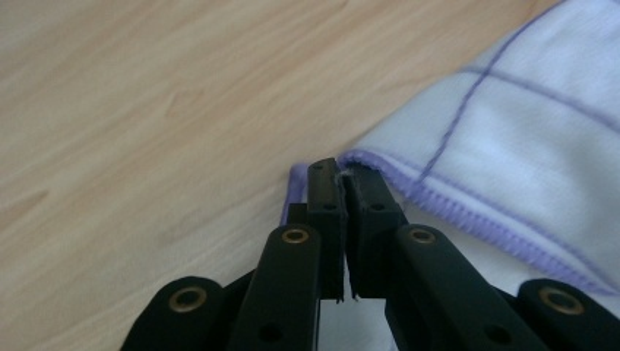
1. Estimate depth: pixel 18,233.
~13.8 cm
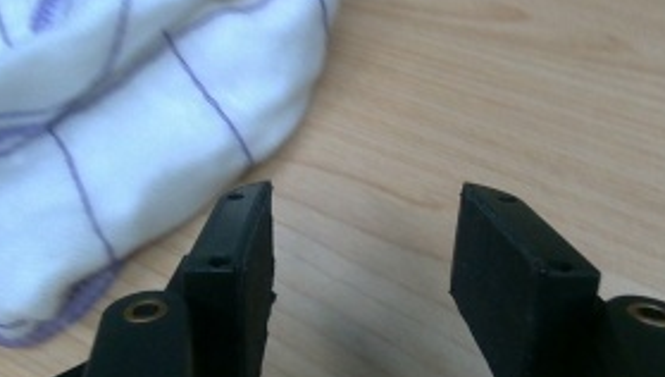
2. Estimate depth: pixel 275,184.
~15.7 cm
